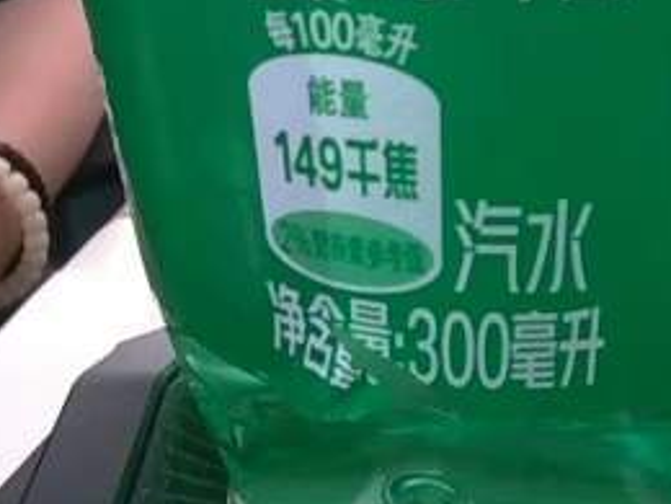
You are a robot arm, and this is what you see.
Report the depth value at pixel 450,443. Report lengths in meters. 0.068 meters.
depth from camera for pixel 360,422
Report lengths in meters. 0.069 meters.
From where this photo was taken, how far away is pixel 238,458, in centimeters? 7.7 centimeters.
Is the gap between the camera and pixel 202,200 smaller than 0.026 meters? No.
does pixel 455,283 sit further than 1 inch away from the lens Yes.
